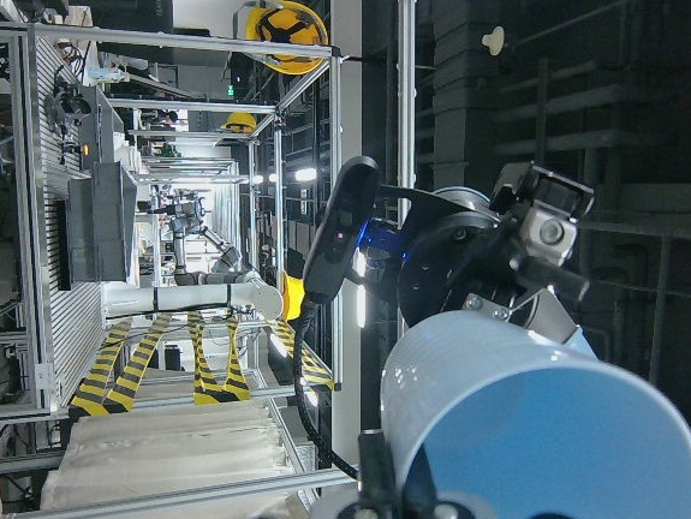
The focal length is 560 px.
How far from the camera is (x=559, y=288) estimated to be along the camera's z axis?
213mm

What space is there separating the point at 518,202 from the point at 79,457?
8.756ft

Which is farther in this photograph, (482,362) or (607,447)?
(607,447)

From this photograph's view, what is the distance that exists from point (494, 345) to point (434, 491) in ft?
0.152

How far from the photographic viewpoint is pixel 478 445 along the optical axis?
0.203 meters

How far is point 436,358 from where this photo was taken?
0.525 feet

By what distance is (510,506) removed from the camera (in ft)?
0.631

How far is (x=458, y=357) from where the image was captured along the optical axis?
0.153m

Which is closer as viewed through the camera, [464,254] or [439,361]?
[439,361]

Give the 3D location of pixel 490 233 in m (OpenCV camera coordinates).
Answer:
(0.066, -0.012, 0.253)

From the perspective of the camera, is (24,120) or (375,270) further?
(24,120)

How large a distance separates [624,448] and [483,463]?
0.161ft

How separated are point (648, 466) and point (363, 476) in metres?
0.093

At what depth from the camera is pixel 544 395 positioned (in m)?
0.191

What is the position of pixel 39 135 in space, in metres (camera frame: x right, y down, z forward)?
(-0.914, -0.371, 1.662)

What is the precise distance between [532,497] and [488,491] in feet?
0.049

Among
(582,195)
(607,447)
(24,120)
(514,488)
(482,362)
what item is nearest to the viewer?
(482,362)

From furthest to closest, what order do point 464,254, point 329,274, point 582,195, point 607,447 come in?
point 329,274
point 464,254
point 582,195
point 607,447

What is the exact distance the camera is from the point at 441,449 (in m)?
0.199

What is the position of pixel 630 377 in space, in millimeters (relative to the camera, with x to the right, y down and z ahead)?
(80, 33, 155)

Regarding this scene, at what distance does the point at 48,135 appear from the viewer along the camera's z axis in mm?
1771

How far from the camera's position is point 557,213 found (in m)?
0.232
